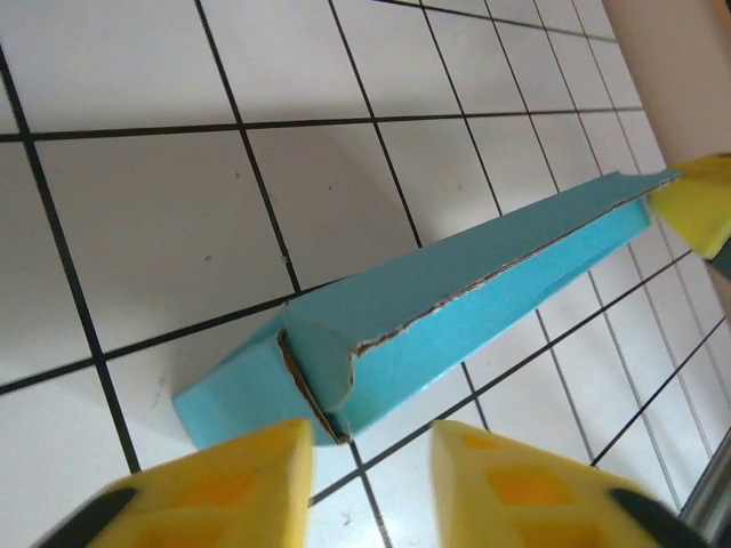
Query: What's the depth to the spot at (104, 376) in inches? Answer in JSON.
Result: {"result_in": 7.4}
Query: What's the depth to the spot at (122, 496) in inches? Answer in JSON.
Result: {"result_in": 2.4}
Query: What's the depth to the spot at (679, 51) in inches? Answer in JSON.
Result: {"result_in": 23.6}
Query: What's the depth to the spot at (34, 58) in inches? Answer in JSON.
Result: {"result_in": 7.9}
